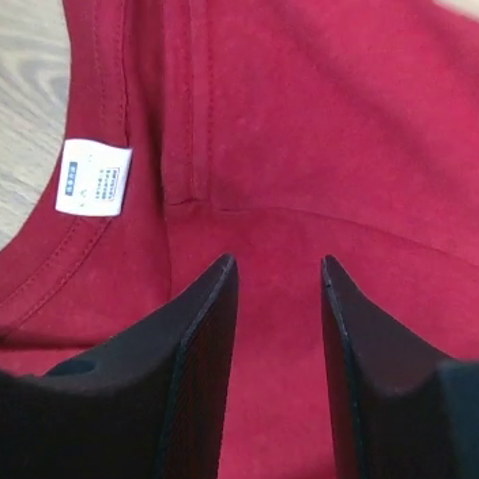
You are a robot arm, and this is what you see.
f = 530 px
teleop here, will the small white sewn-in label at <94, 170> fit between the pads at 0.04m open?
yes
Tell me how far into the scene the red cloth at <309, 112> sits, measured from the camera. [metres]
0.188m
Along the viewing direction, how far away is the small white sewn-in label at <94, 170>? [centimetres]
18.4cm
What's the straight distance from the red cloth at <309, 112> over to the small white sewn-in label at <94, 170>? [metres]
0.078m
